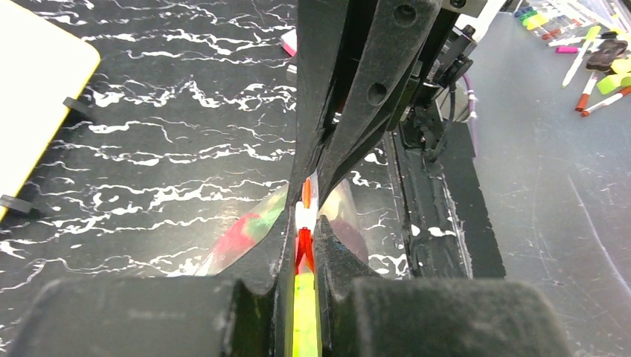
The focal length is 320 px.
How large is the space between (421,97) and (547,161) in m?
0.233

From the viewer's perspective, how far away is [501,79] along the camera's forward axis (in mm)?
573

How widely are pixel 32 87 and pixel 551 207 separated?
2.430 feet

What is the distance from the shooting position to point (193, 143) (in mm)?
457

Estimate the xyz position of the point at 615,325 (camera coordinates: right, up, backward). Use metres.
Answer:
(0.397, -0.187, -0.415)

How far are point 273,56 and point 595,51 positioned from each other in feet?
2.014

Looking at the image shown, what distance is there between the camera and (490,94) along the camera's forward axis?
0.555 metres

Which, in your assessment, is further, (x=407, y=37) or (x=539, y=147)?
(x=539, y=147)

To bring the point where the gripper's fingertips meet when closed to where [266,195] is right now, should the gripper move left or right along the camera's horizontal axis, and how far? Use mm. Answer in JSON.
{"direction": "left", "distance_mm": 56}

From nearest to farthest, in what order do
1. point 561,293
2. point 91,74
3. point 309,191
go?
point 309,191 < point 561,293 < point 91,74

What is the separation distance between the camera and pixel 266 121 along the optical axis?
0.485 metres

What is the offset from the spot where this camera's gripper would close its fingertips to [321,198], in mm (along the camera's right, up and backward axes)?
(8, 10, -14)

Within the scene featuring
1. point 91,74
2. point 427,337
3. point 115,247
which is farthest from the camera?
point 91,74

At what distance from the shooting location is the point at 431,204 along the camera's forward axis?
0.458 meters

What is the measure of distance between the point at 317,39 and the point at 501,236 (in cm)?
43.4

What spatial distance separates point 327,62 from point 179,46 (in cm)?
48.1

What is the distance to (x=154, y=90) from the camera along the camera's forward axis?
48.7 cm

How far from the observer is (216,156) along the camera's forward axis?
0.453 meters

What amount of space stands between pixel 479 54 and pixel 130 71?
60.6cm

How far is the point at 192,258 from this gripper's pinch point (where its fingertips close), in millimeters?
292

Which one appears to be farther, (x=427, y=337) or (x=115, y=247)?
(x=115, y=247)

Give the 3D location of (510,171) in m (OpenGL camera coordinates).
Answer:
(0.312, 0.016, -0.494)

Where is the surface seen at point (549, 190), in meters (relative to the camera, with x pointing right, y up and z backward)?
(0.369, -0.014, -0.489)

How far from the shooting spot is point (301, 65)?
0.462ft

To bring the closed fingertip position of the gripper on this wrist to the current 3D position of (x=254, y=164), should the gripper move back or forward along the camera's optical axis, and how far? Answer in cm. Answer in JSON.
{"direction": "forward", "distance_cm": 30.4}

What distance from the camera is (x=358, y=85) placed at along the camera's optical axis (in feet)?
0.451

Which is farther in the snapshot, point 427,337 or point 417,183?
point 417,183
